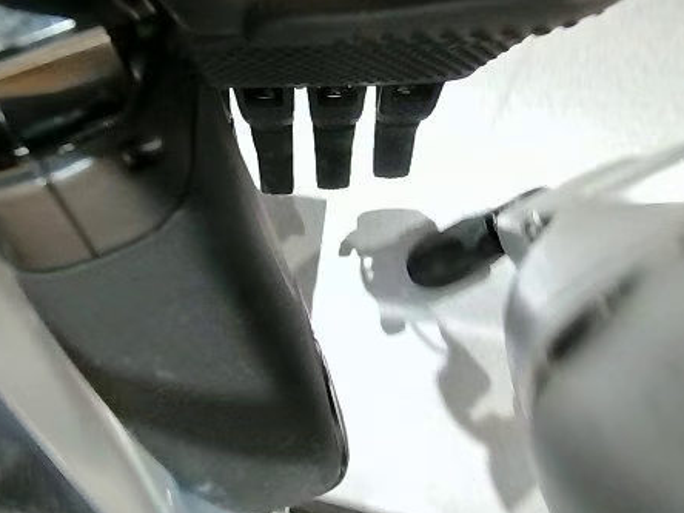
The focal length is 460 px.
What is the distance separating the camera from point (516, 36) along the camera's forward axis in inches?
2.60

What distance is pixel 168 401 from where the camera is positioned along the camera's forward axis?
0.092 metres

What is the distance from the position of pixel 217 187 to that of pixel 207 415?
57 millimetres

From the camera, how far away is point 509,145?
62.5 cm

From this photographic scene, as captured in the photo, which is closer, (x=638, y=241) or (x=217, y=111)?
(x=217, y=111)

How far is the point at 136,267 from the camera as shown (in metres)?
0.066

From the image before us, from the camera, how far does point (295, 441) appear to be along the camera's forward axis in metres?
0.113

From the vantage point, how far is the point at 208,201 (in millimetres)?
62

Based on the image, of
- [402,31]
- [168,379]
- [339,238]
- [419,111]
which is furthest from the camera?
[339,238]

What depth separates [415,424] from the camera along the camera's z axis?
2.173 ft

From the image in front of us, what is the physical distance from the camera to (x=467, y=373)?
0.646m

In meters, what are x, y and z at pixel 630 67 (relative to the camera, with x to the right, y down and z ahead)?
(0.347, -0.228, 0.607)

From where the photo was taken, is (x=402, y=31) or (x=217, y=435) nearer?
(x=402, y=31)

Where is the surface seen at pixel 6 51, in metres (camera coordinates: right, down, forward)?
(-0.036, -0.022, 0.048)

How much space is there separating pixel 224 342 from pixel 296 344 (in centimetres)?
1.7

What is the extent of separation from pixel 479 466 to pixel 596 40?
56.9cm

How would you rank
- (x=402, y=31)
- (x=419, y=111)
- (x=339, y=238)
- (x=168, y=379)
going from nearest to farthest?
(x=402, y=31) → (x=168, y=379) → (x=419, y=111) → (x=339, y=238)

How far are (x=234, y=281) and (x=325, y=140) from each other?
0.329 ft

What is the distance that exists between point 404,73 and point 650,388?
6.5 cm

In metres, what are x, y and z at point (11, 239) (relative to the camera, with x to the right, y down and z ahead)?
(-0.046, -0.002, 0.060)

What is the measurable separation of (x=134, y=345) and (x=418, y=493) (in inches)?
27.29

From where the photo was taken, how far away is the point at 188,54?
0.183 ft

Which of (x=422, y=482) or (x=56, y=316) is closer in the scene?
(x=56, y=316)
